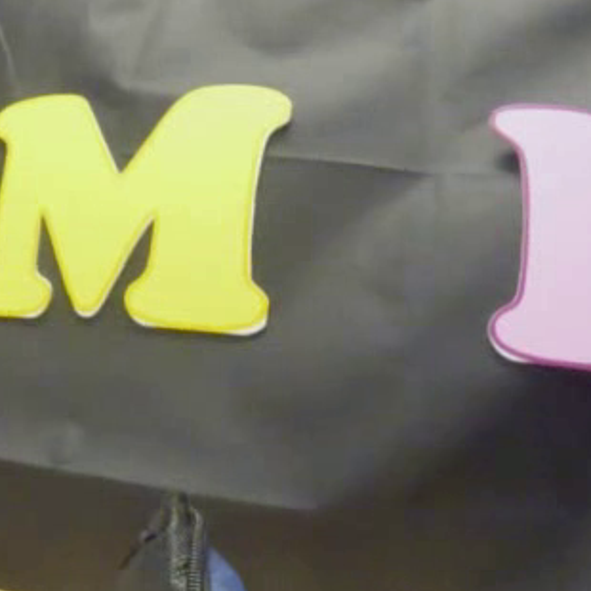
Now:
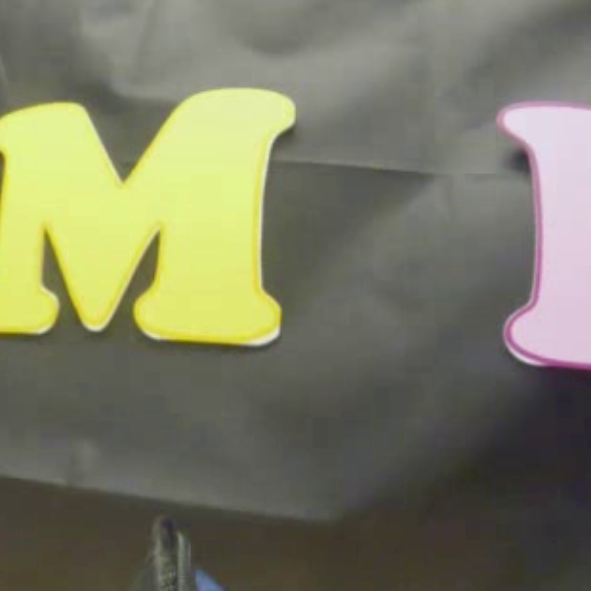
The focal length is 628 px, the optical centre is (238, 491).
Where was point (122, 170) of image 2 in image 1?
[120, 161]
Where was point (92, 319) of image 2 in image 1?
[83, 305]
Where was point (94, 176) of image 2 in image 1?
[93, 166]
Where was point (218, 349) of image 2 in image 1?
[205, 338]
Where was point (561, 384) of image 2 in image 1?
[545, 382]
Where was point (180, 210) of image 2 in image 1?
[174, 201]
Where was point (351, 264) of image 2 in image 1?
[340, 258]
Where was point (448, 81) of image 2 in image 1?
[445, 82]
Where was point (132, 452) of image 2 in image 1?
[115, 438]
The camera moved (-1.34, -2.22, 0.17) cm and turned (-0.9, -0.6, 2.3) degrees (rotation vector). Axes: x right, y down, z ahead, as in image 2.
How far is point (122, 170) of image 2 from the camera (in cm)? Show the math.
In image 1: (120, 161)
Lens distortion: too large to triangulate
Estimated depth ~ 58.3 cm
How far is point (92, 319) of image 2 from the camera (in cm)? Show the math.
In image 1: (83, 305)
Lens distortion: too large to triangulate
Estimated depth ~ 62.6 cm
